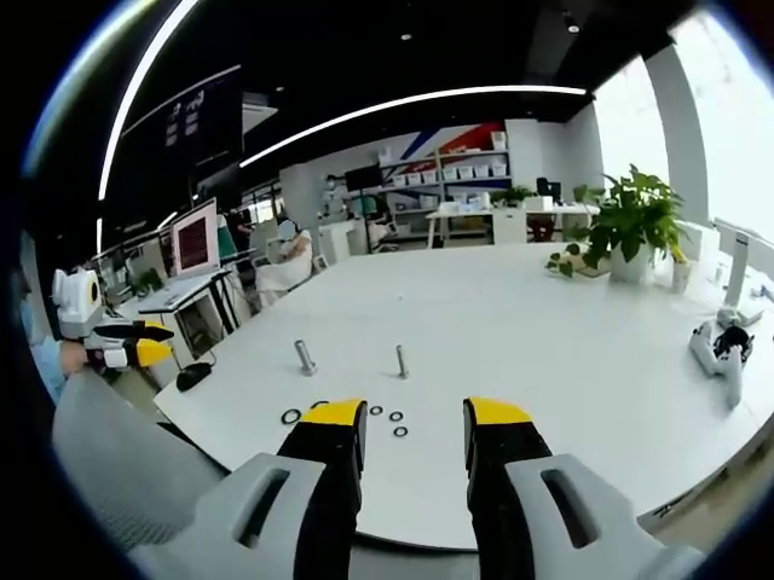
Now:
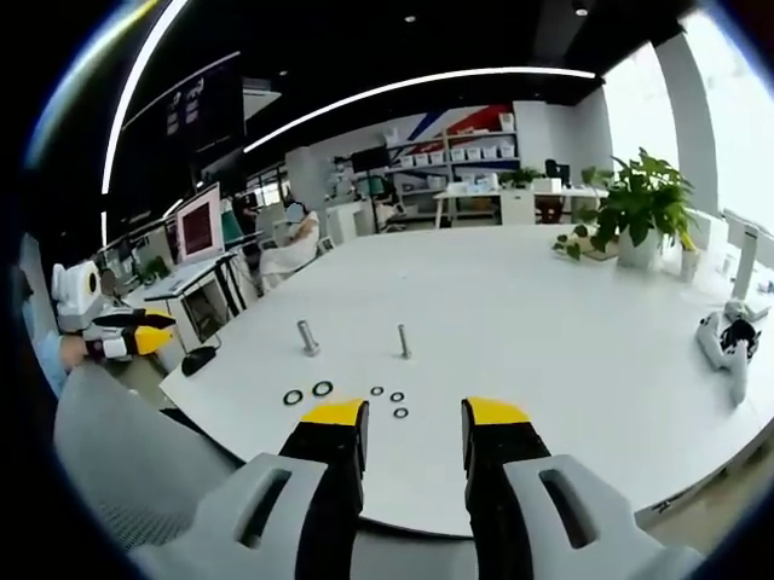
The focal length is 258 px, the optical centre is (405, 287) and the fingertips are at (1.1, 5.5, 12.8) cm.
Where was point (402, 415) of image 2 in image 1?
[401, 434]
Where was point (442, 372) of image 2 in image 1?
[439, 388]
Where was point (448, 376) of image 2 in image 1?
[445, 390]
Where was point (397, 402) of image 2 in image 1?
[396, 422]
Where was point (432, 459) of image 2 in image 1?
[431, 473]
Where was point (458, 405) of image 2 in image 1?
[460, 405]
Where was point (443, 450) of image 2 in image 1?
[442, 465]
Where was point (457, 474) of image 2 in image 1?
[457, 483]
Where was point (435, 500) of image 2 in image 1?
[435, 513]
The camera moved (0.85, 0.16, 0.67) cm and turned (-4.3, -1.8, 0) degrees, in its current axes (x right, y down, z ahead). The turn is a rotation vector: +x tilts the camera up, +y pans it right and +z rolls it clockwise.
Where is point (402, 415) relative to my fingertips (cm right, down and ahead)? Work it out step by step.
In image 1: (401, 434)
Lens distortion: too large to triangulate
Depth ≈ 30.4 cm
Right of the camera ≈ -0.4 cm
Down from the camera ≈ 16.5 cm
From the fingertips = (right, down, depth) - fingertips = (-0.4, 16.5, 30.4) - (1.1, 5.5, 12.8) = (-1.5, 11.0, 17.6) cm
Between the fingers? no
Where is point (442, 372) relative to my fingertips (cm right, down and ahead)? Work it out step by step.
In image 1: (439, 388)
Lens distortion: small
Corrected for the turn = (439, 388) rotated by (4.3, 1.8, 0) degrees = (446, 367)
Disparity in y = 367 - 372 = -5 px, too small to triangulate
Depth ≈ 36.5 cm
Right of the camera ≈ 5.4 cm
Down from the camera ≈ 12.7 cm
From the fingertips = (right, down, depth) - fingertips = (5.4, 12.7, 36.5) - (1.1, 5.5, 12.8) = (4.3, 7.2, 23.7) cm
Between the fingers? no
